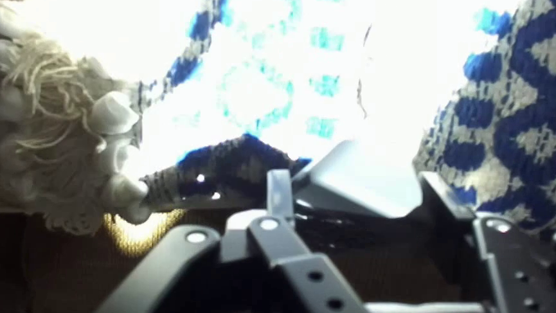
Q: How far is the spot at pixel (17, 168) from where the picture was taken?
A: 21.2 cm
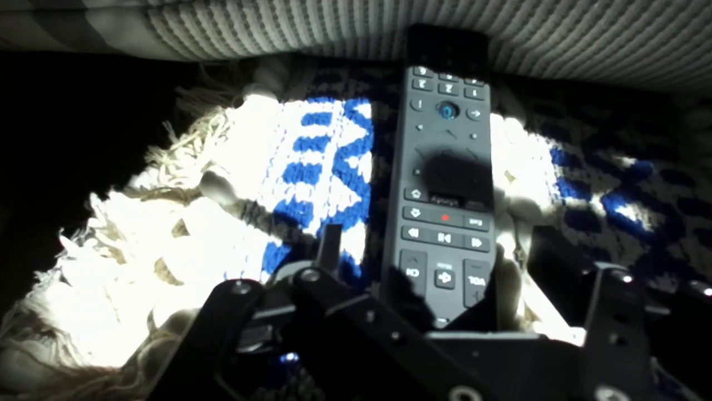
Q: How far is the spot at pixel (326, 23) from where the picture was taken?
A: 18.7 cm
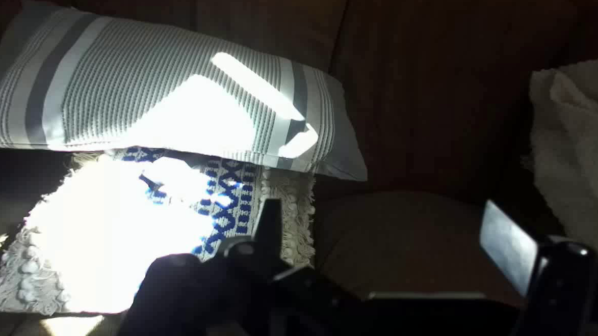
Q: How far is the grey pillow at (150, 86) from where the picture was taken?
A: 57.7 cm
